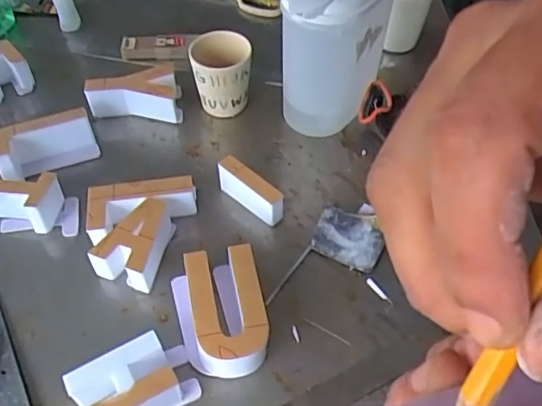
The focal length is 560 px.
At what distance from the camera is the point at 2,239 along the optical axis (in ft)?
2.000

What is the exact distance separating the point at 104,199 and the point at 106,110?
18.5cm

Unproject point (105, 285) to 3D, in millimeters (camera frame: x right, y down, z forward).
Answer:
(-170, 85, 571)

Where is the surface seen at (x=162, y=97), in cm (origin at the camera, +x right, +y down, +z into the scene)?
(-13.7, -13.3, 69.3)

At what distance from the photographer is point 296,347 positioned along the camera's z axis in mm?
527

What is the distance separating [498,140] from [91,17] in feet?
3.130

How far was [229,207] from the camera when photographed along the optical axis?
0.636m

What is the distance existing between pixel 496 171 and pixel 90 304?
510 millimetres

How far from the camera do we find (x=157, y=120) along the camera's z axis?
0.719 meters

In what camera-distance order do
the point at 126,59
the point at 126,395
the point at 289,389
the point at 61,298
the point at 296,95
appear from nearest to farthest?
the point at 126,395 < the point at 289,389 < the point at 61,298 < the point at 296,95 < the point at 126,59

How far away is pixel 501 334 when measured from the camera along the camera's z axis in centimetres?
12.2

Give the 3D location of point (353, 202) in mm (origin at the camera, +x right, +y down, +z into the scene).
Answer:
(92, -1, 633)

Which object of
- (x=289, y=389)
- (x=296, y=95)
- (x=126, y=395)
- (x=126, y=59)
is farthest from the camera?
(x=126, y=59)

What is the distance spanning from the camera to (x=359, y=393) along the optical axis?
49.8 cm

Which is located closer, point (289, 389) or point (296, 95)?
point (289, 389)

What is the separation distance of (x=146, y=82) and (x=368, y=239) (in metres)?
0.339

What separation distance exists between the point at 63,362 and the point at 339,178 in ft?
1.157

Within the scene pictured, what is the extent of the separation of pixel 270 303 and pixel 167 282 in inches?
4.18

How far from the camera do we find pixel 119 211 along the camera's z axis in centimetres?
58.6

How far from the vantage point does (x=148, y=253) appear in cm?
54.1

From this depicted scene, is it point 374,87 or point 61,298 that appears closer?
point 61,298

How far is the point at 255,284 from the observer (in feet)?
1.658

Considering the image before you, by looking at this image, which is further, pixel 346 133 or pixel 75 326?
pixel 346 133
